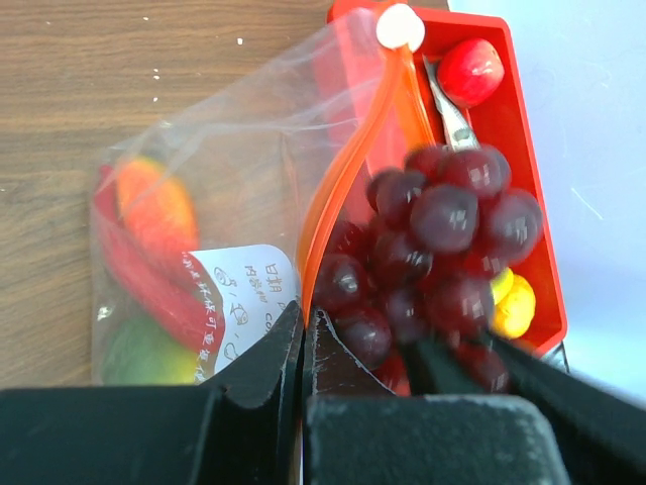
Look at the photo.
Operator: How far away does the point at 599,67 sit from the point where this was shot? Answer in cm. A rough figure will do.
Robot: About 50 centimetres.
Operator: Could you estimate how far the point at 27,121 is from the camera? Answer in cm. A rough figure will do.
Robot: About 29 centimetres.
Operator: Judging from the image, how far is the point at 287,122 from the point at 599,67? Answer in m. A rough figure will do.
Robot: About 0.42 metres.
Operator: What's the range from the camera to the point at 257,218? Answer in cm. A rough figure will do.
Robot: About 37 centimetres.
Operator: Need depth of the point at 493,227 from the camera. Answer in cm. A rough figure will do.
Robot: About 12 centimetres.
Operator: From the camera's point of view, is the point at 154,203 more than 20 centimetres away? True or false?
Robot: True.
